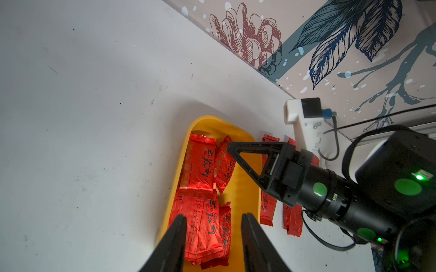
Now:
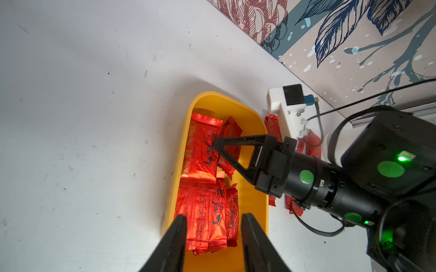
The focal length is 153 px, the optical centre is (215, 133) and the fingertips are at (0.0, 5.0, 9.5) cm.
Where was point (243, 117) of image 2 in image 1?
[238, 137]
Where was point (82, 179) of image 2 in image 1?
[93, 199]
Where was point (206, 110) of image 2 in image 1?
[203, 132]
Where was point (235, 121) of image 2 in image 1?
[231, 140]
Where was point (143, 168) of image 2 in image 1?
[146, 189]
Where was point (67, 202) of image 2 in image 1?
[78, 220]
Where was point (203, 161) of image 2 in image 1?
[200, 173]
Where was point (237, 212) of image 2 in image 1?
[229, 231]
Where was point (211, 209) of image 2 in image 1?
[205, 221]
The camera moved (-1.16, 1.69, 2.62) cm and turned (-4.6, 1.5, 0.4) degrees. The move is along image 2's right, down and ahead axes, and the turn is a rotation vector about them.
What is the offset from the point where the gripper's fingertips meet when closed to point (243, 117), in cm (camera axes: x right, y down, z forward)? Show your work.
Same point in image 1: (238, 137)
Lens distortion: small, but non-square pixels can throw off triangulation
Depth ≈ 29.6 cm
Right of the camera ≈ 5.3 cm
Down from the camera ≈ -2.9 cm
From the fingertips = (right, down, depth) - fingertips = (5.3, -2.9, 29.6) - (0.0, 5.0, 9.5) = (5.3, -7.9, 20.1) cm
Is that point where the fingertips would close? no
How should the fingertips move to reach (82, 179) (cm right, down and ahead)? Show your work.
Same point in image 1: (93, 199)
Lens distortion: small
With the camera's turn undone = (93, 199) rotated by (4.6, -1.5, -0.4) degrees = (91, 187)
Disparity in x = 91 - 82 = 9 px, too small to triangulate
Depth ≈ 19.1 cm
Right of the camera ≈ -16.6 cm
Down from the camera ≈ 5.5 cm
From the fingertips = (right, down, depth) - fingertips = (-16.6, 5.5, 19.1) - (0.0, 5.0, 9.5) = (-16.6, 0.5, 9.6) cm
Is that point where the fingertips would close? no
